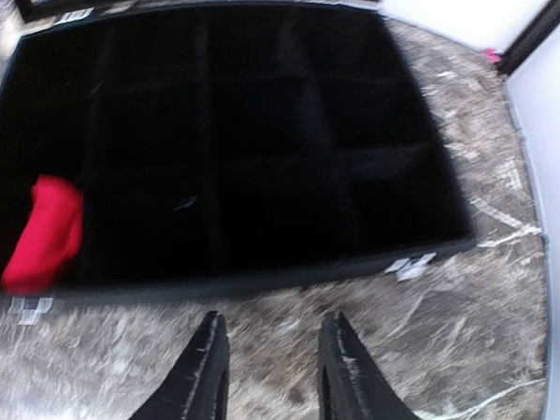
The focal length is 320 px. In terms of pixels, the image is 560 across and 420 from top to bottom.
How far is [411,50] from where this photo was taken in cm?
35.9

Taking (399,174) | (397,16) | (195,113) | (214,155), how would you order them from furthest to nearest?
(397,16)
(399,174)
(195,113)
(214,155)

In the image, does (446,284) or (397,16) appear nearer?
(446,284)

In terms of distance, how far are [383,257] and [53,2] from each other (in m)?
0.335

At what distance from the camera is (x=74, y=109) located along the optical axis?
225 millimetres

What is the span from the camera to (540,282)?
0.277 meters

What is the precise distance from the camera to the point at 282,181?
224 mm

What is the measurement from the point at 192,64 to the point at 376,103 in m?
0.163

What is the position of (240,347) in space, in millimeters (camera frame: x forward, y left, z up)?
(215, 28, -99)

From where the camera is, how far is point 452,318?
0.248 meters

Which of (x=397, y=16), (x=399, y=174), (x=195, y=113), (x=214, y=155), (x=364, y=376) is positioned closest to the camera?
(x=364, y=376)

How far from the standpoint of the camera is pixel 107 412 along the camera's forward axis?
18.0 cm

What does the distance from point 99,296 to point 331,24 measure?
29.7cm

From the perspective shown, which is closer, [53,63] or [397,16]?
[53,63]

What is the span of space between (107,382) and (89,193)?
13.9 cm

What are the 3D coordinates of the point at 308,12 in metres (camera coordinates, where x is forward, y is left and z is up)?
(0.265, -0.029, 0.187)

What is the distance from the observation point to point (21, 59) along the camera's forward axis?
19.5 cm

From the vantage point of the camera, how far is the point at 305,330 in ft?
0.744

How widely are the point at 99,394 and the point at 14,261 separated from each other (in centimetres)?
11.4

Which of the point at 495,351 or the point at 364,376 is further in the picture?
the point at 495,351

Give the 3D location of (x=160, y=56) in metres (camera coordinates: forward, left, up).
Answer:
(0.247, 0.104, 0.136)

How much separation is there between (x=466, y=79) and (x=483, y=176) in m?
0.151

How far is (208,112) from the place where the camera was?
22.3 centimetres
